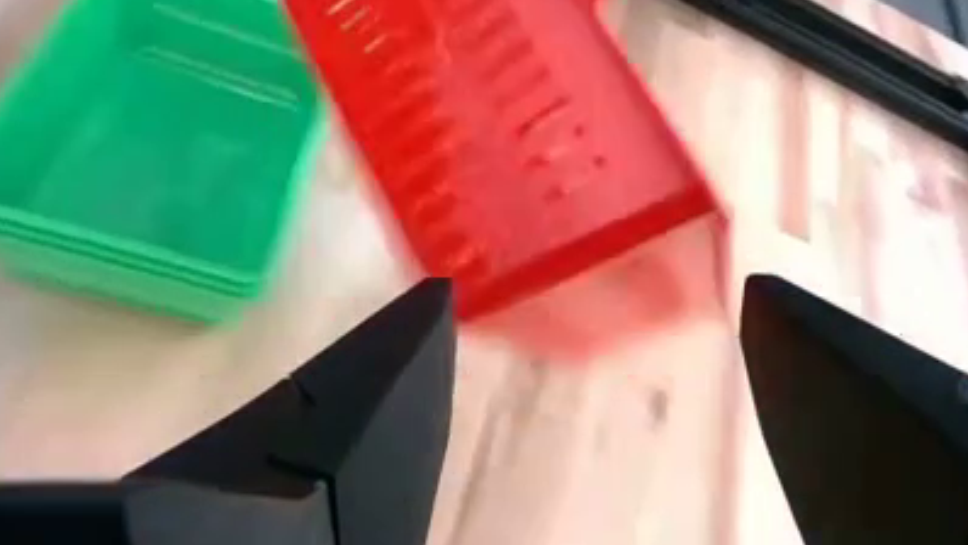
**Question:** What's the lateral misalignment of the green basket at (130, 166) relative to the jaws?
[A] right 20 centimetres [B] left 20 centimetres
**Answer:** B

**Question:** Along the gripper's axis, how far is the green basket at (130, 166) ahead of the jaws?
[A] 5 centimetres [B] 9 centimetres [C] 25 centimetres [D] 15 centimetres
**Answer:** C

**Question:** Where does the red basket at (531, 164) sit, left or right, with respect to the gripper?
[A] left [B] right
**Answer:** A

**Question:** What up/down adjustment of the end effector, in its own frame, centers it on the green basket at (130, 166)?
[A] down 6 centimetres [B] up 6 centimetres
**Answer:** A

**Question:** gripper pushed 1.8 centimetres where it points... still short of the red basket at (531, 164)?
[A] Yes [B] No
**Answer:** A

